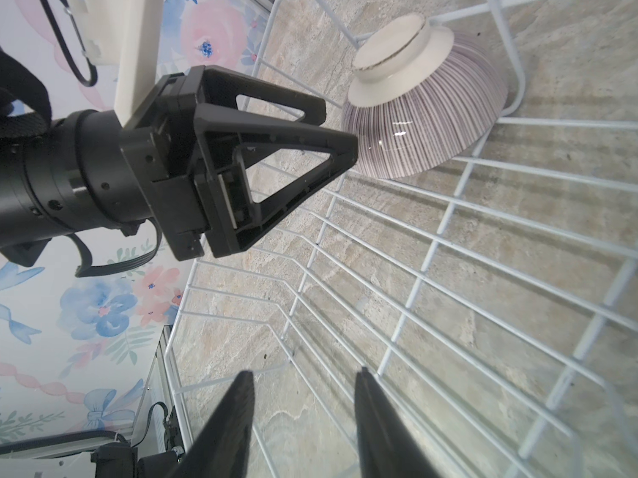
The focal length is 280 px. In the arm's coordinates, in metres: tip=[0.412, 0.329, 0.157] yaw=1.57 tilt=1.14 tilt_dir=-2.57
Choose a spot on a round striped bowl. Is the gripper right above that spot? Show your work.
Round striped bowl: at (416, 130)
Spot straight below the gripper: (469, 369)
Gap right in the picture ~ 0.025 m (measured parallel to the ground, though from here the point appears left of the landing spot)
Gap up in the picture ~ 0.121 m
Picture right, in the arm's axes = (cos(yaw), sin(yaw)) = (cos(1.57), sin(1.57)) = (0.001, 1.000)
Picture up, in the arm's axes = (-sin(yaw), cos(yaw)) = (-1.000, 0.001)
Move = gap right * picture right + gap up * picture up = 0.025 * (0.001, 1.000) + 0.121 * (-1.000, 0.001) = (-0.121, 0.025) m
New position = tip + move = (0.412, 0.329) + (-0.121, 0.025) = (0.291, 0.354) m
Length of the move = sqrt((-0.121)**2 + 0.025**2) = 0.124 m
Lined up (within 0.02 m)? 0.124 >= 0.02, so no
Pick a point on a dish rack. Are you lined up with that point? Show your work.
Dish rack: at (442, 447)
Spot straight below the gripper: (469, 369)
Gap right in the picture ~ -0.025 m
Gap up in the picture ~ -0.042 m
Picture right, in the arm's axes = (cos(yaw), sin(yaw)) = (cos(1.57), sin(1.57)) = (0.001, 1.000)
Picture up, in the arm's axes = (-sin(yaw), cos(yaw)) = (-1.000, 0.001)
Move = gap right * picture right + gap up * picture up = -0.025 * (0.001, 1.000) + (-0.042) * (-1.000, 0.001) = (0.042, -0.025) m
New position = tip + move = (0.412, 0.329) + (0.042, -0.025) = (0.454, 0.304) m
Length of the move = sqrt(0.042**2 + (-0.025)**2) = 0.049 m
Lined up (within 0.02 m)? 0.049 >= 0.02, so no
